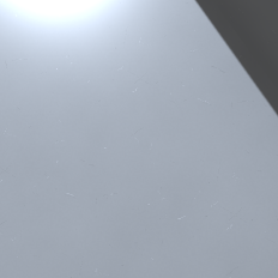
- Depth to point (111, 73), please.
- roughly 0.206 m
- How far is the bin at (71, 133) from where the picture was taken?
- roughly 0.204 m
- distance camera point (144, 65)
- roughly 0.206 m
- From this vantage point, how far off is point (159, 116)?
- roughly 0.205 m
- From the camera, how far is point (258, 36)?
- roughly 0.190 m
- Tell me the distance between the bin at (71, 133) and point (144, 65).
- roughly 0.042 m
- What's the distance between point (111, 73) and point (258, 36)?
- roughly 0.060 m
- What is the distance between the camera and point (229, 120)?
- roughly 0.206 m
